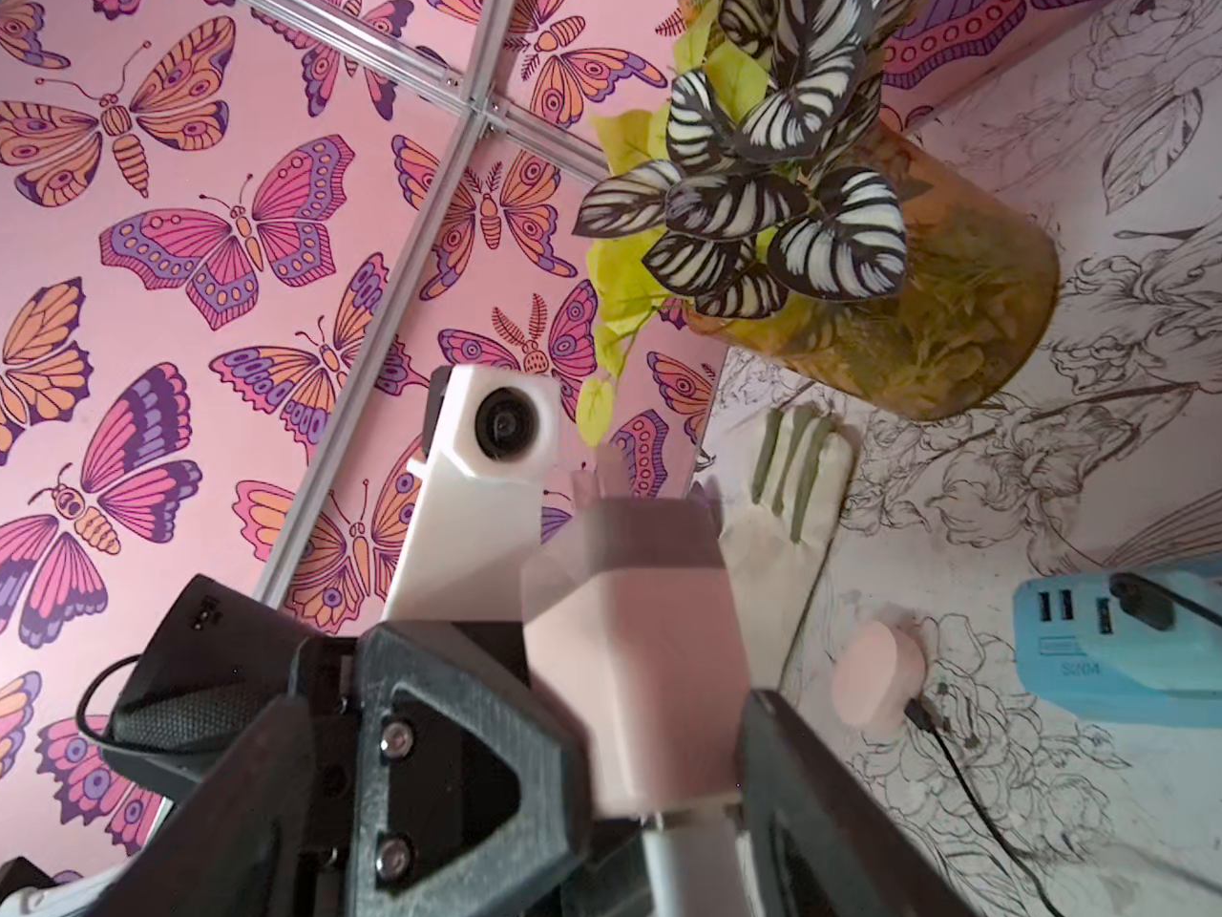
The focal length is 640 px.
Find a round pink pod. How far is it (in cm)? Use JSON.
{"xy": [876, 678], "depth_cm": 36.9}
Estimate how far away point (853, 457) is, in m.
0.494
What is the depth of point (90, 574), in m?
0.671
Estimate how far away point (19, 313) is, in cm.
70.0
